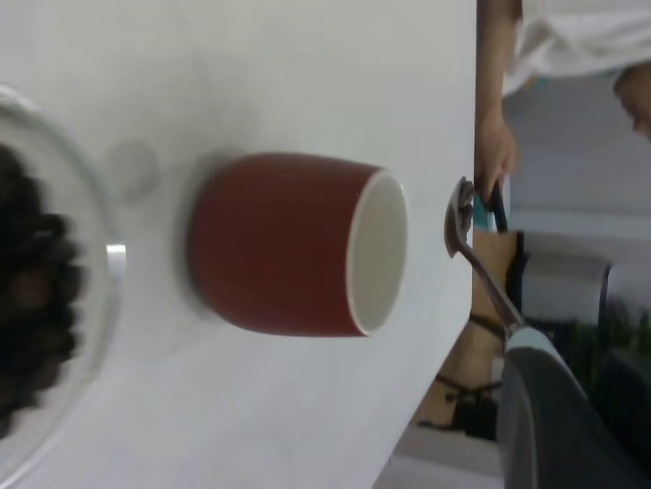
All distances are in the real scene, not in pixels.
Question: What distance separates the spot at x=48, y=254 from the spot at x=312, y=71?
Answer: roughly 28.6 centimetres

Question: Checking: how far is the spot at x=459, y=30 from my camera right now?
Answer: Roughly 70.5 centimetres from the viewpoint.

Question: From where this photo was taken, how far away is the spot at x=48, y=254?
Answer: I'd say 15.0 centimetres.

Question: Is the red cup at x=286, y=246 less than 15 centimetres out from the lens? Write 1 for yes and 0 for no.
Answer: 0

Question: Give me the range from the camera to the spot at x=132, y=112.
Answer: About 26.7 centimetres.

